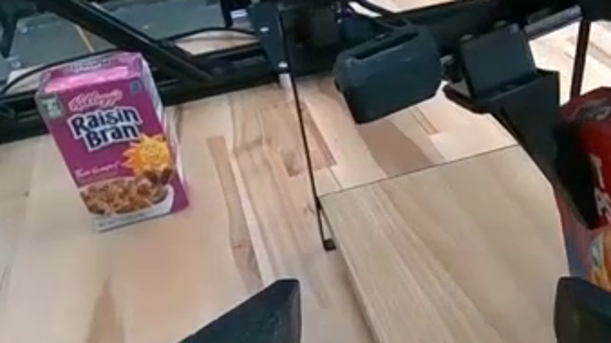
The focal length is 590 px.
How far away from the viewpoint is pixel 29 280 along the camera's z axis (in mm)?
464

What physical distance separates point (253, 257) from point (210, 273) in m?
0.033

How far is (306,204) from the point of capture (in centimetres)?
48.6

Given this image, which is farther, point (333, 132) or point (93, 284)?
point (333, 132)

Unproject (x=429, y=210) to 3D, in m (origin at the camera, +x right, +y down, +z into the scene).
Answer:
(0.083, 0.026, 0.382)

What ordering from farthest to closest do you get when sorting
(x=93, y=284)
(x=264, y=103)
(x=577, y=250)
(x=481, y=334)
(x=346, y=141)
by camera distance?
(x=264, y=103), (x=346, y=141), (x=93, y=284), (x=481, y=334), (x=577, y=250)

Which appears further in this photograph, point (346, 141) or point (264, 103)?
point (264, 103)

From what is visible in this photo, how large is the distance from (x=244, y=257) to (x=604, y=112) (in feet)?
0.978

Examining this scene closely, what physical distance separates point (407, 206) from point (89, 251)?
0.257 m

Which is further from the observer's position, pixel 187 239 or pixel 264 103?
pixel 264 103

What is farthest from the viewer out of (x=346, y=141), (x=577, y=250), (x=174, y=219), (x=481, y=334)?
(x=346, y=141)

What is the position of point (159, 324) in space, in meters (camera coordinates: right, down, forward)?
(-0.096, 0.103, 0.403)

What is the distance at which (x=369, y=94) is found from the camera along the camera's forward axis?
0.655ft

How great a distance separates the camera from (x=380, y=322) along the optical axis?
31.6 cm

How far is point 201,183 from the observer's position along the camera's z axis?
21.02 inches

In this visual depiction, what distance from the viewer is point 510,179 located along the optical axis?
0.394 metres

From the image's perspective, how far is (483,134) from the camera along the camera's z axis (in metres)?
0.527

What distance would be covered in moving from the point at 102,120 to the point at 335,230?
0.192m

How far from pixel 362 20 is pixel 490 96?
522 mm

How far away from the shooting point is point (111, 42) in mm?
645

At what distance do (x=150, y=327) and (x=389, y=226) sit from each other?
17.4 cm

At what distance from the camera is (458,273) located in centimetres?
33.5

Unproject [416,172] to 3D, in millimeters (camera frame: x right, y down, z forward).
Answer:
(80, 1, 415)
